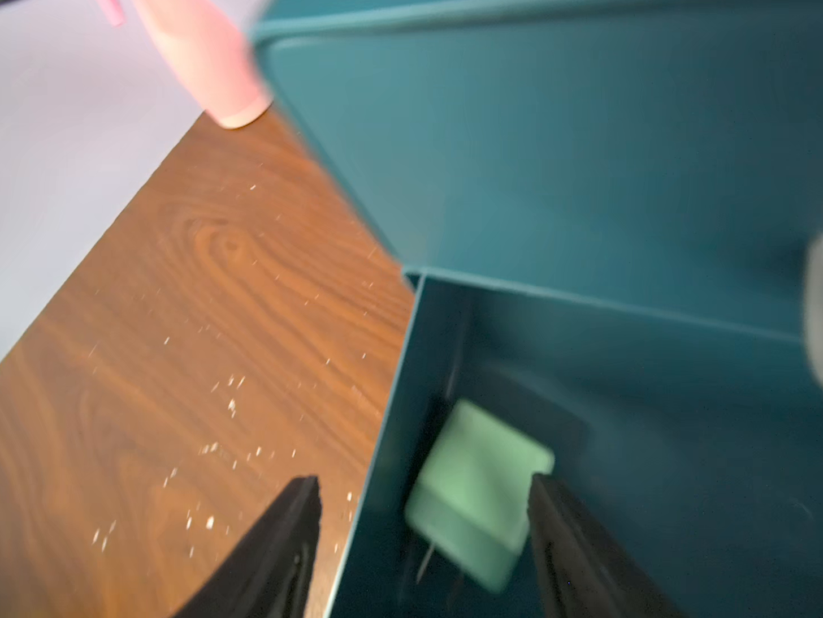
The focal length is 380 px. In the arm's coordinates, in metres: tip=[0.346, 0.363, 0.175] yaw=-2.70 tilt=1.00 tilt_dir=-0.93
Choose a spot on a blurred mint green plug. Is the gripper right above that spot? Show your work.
Blurred mint green plug: pixel (480, 501)
Where the gripper would land: (456, 505)
Gap right in the image ≈ 0.008 m
Gap up in the image ≈ 0.001 m
Image right, in the arm's axes = (cos(yaw), sin(yaw)) = (cos(-2.70), sin(-2.70)) = (-0.904, -0.427)
Image up, in the arm's axes = (-sin(yaw), cos(yaw)) = (0.427, -0.904)
Move = gap right × image right + gap up × image up = 0.008 × (-0.904, -0.427) + 0.001 × (0.427, -0.904) = (-0.007, -0.004) m
New position = tip + move = (0.346, 0.363) + (-0.007, -0.004) = (0.339, 0.359) m
Length of the move = √((-0.007)² + (-0.004)²) = 0.008 m
Lined up (within 0.02 m)? 0.008 < 0.02, so yes
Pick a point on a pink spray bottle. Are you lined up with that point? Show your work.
Pink spray bottle: pixel (195, 42)
Where the gripper would land: (456, 505)
Gap right in the image ≈ -0.239 m
Gap up in the image ≈ 0.374 m
Image right, in the arm's axes = (cos(yaw), sin(yaw)) = (cos(-2.70), sin(-2.70)) = (-0.904, -0.427)
Image up, in the arm's axes = (-sin(yaw), cos(yaw)) = (0.427, -0.904)
Move = gap right × image right + gap up × image up = -0.239 × (-0.904, -0.427) + 0.374 × (0.427, -0.904) = (0.376, -0.236) m
New position = tip + move = (0.346, 0.363) + (0.376, -0.236) = (0.722, 0.127) m
Length of the move = √(0.376² + (-0.236)²) = 0.444 m
Lined up (within 0.02 m)? 0.444 ≥ 0.02, so no
